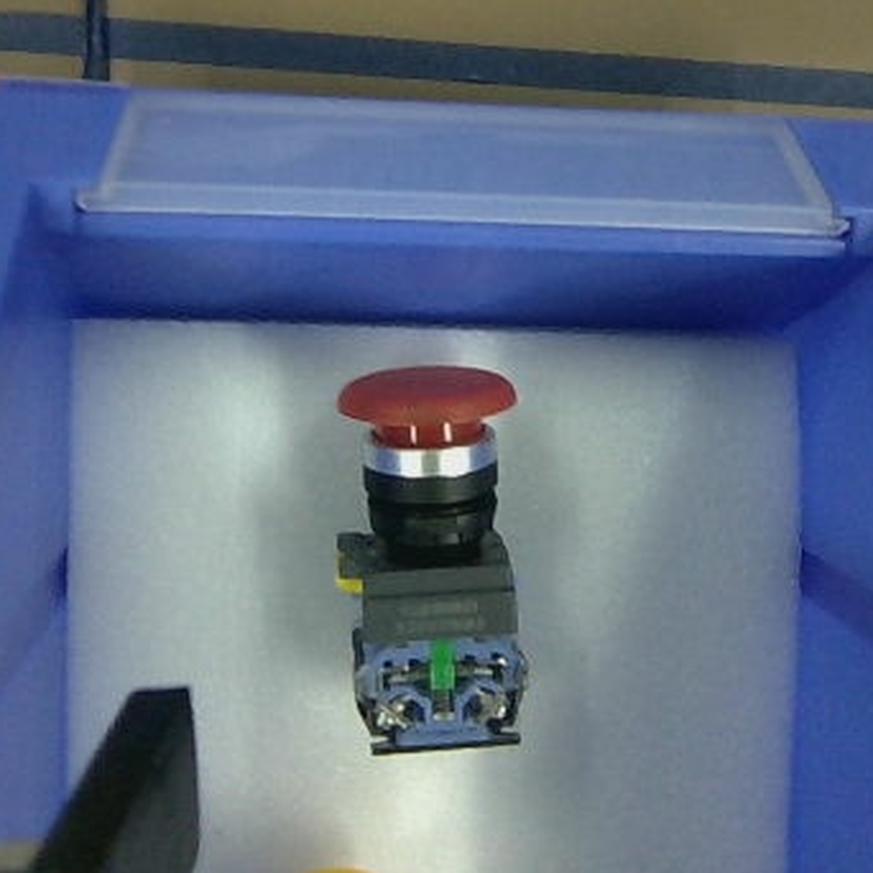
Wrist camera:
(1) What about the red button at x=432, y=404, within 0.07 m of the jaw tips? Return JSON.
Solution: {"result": false}
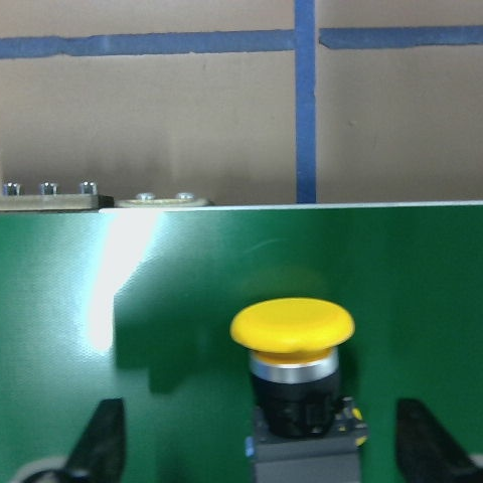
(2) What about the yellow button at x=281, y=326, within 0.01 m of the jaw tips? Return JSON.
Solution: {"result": false}
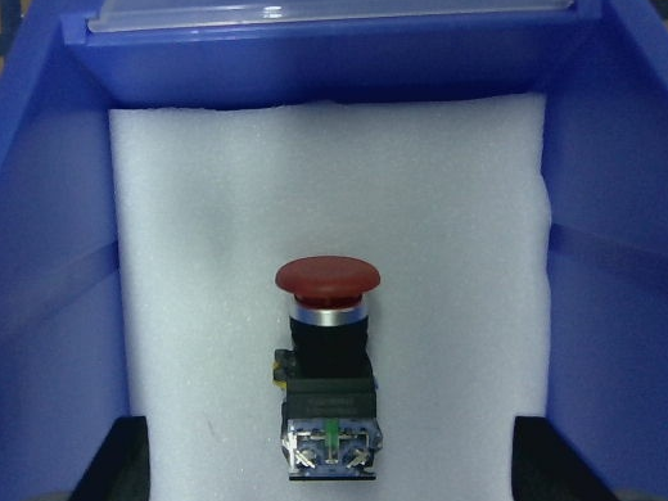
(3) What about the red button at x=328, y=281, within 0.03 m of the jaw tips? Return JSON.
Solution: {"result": false}
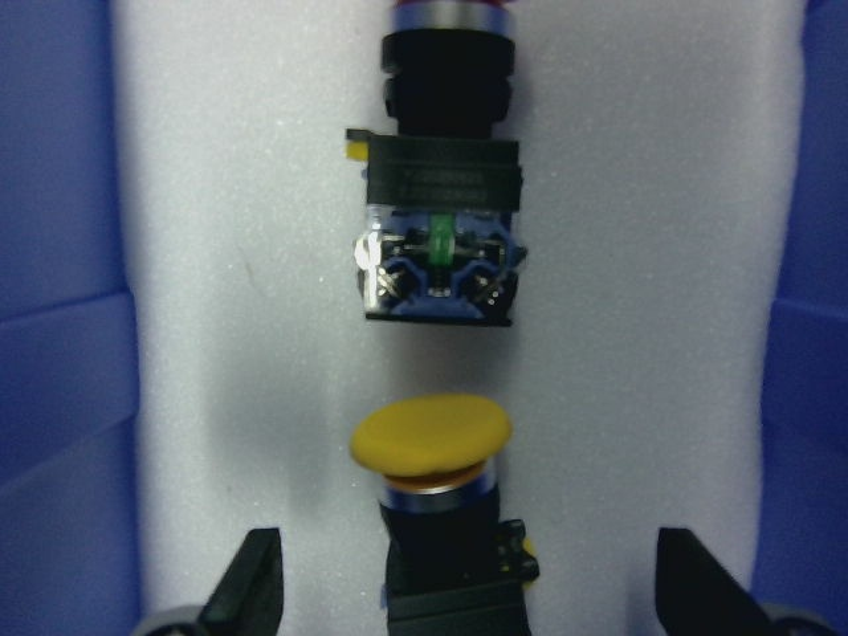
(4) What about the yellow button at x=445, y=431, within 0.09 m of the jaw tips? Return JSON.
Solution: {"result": true}
